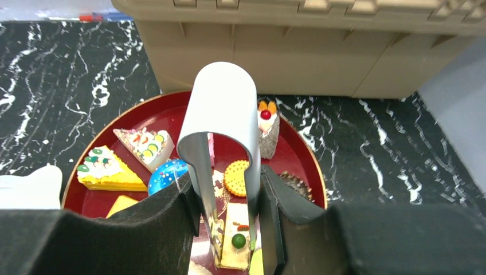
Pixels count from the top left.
Does the top tier fall inside the right half of the frame?
[A] yes
[B] no
=> [A]
Seen from the wrist camera, if a straight sideways move brings the gripper against the top tier, which side of the top tier, right or left, gets touched?
[A] left
[B] right
=> [A]
